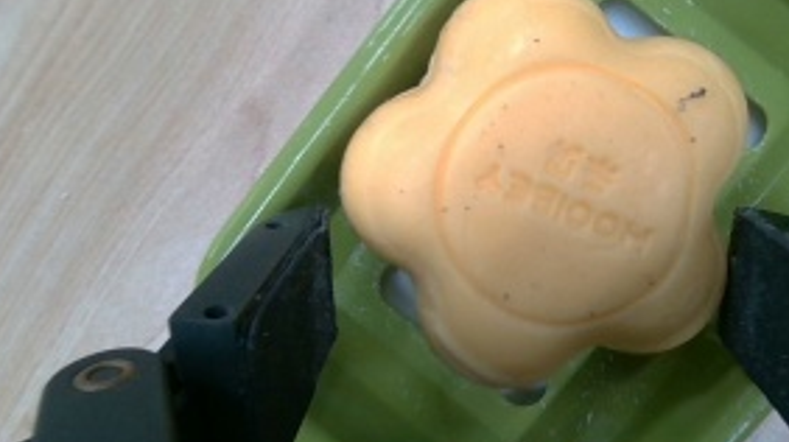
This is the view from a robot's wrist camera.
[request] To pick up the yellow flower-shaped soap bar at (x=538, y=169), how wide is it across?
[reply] roughly 5.4 cm
